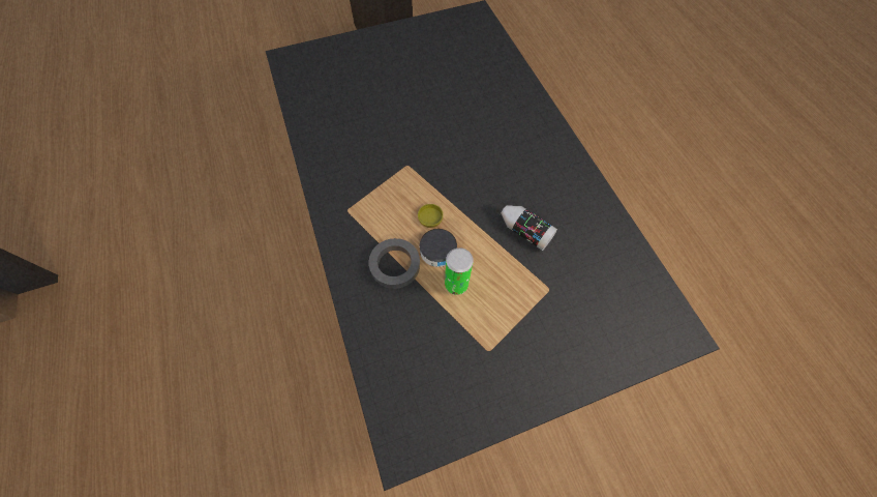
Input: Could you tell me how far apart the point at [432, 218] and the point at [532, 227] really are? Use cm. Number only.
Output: 23.5
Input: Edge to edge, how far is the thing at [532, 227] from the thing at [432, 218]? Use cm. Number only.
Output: 12.5
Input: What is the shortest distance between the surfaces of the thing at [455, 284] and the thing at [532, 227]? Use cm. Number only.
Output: 15.5
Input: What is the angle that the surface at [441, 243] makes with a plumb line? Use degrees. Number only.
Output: 90
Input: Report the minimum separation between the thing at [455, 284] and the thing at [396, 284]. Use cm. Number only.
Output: 6.3
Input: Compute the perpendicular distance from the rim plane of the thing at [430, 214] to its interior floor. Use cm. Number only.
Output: 1.3
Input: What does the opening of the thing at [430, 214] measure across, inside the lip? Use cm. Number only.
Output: 5.7
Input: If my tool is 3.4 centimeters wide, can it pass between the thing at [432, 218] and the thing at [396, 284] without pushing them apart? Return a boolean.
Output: True
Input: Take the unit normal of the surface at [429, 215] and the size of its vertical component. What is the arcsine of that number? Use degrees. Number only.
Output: 90
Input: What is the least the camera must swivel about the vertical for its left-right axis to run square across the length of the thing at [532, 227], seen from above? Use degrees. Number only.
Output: 52
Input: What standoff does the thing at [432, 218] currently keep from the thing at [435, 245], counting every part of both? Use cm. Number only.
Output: 1.7
